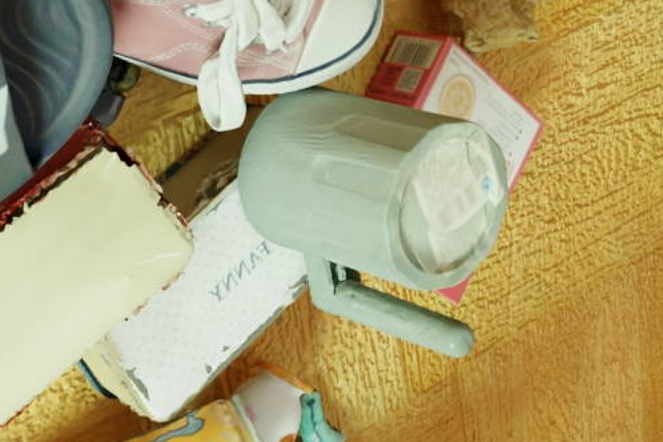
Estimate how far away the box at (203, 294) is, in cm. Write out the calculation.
Endpoints: (245, 129), (152, 421)
Physical span ≈ 16.0 cm
Span in pixels = sqrt((245 - 152)^2 + (421 - 129)^2) = 306 px
Focal length ≈ 1220 px
Depth = focal length * physical span / span in pixels = 1220 * 16.0 / 306 = 63.8 cm
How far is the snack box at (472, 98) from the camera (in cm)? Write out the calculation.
Endpoints: (387, 53), (534, 145)
Physical span ≈ 10.4 cm
Span in pixels = sqrt((534 - 387)^2 + (145 - 53)^2) = 173 px
Depth = focal length * physical span / span in pixels = 1220 * 10.4 / 173 = 73.3 cm
